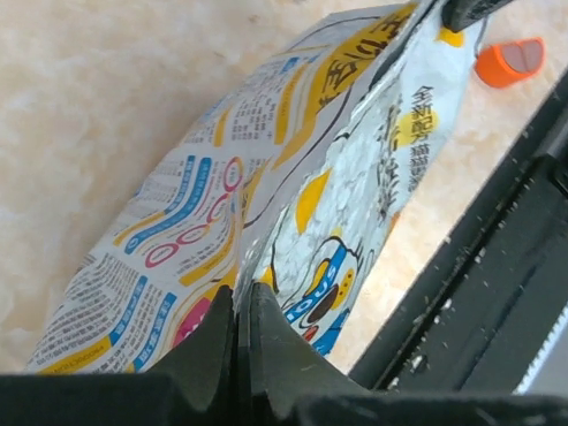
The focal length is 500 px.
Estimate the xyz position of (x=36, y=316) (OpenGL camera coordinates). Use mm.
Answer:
(-188, -78, -360)

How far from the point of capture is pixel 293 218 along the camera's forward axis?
0.15 metres

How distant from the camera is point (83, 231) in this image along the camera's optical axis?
37.9 cm

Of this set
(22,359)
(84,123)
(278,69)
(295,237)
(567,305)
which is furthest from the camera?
(567,305)

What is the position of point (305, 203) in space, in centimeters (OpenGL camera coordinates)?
(0.6, 0.3, -15.4)

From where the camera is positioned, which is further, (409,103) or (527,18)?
(527,18)

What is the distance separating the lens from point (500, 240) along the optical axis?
52.3 centimetres

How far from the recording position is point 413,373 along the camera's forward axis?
46.9cm

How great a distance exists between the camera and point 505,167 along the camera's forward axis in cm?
54.4

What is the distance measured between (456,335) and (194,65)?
0.35 metres

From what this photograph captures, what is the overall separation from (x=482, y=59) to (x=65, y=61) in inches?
15.76

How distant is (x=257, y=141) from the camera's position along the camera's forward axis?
0.21 m

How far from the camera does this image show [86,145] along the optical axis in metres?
0.39

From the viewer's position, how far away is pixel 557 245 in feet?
1.79

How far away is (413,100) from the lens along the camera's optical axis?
0.20 metres

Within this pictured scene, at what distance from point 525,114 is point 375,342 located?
0.30m

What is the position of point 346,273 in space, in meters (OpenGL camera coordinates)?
(0.025, -0.024, -0.202)

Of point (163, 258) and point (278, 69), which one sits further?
point (278, 69)

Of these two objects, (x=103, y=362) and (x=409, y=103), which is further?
(x=409, y=103)

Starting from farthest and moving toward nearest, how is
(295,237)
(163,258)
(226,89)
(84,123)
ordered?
(226,89)
(84,123)
(163,258)
(295,237)

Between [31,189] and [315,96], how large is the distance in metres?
0.27

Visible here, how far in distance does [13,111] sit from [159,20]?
14.2cm

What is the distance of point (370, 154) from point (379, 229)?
1.67 inches
